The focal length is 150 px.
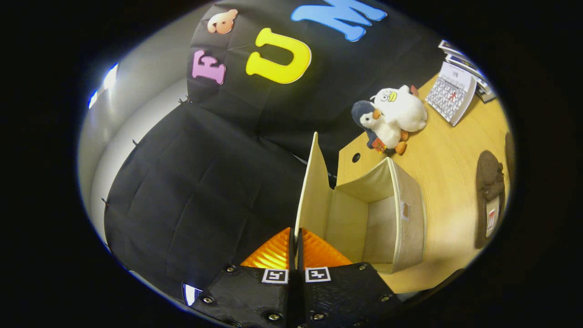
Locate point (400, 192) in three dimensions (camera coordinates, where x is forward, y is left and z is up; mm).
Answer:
(210, -182, -46)

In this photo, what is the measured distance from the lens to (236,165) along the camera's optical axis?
86.7cm

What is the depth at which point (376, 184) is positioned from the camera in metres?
0.339

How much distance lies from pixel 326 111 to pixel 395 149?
411mm

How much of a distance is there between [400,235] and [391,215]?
201mm

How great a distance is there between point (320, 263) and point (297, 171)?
970 millimetres

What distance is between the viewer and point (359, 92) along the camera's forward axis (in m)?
0.536

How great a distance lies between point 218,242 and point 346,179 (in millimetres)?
775

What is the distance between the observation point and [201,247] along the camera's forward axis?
0.576 metres

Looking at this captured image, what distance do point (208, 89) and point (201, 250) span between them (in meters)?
1.113

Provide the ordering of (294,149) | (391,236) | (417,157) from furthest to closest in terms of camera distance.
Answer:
(294,149) > (417,157) > (391,236)

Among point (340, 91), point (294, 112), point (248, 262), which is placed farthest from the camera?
point (294, 112)

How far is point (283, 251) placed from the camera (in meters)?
0.094

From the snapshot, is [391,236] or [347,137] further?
[347,137]

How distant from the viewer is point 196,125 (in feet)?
2.702

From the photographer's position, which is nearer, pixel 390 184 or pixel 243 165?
pixel 390 184

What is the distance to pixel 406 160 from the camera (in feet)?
1.282

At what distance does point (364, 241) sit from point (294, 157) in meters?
0.833

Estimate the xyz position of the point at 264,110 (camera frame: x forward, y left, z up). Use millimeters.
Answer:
(802, 183, 400)

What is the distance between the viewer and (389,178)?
30.6 cm

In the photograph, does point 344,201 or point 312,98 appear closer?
point 344,201

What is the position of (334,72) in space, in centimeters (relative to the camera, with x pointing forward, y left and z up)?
(48.5, -16.2, 47.0)

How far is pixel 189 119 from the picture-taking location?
81.2 centimetres
